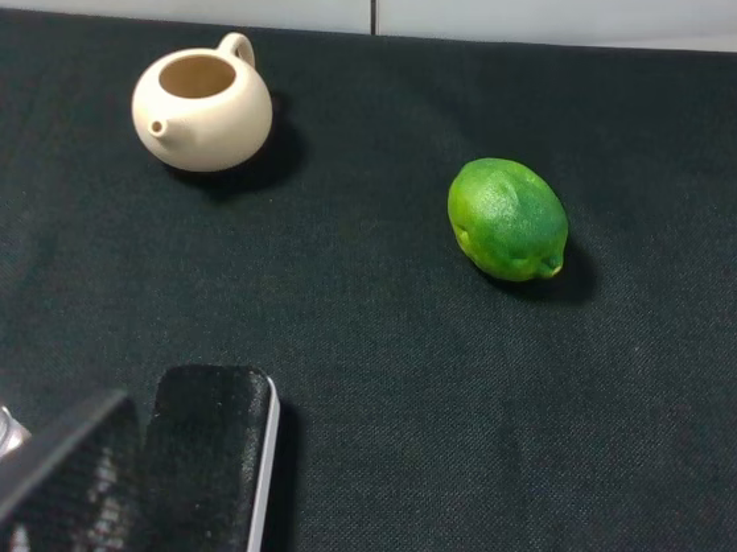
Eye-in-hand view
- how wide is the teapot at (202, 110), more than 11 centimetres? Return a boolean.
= False
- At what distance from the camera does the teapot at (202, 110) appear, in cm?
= 48.3
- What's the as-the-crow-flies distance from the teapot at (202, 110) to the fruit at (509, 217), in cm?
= 19.4
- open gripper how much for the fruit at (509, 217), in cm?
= 6.9
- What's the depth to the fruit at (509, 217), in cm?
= 44.7
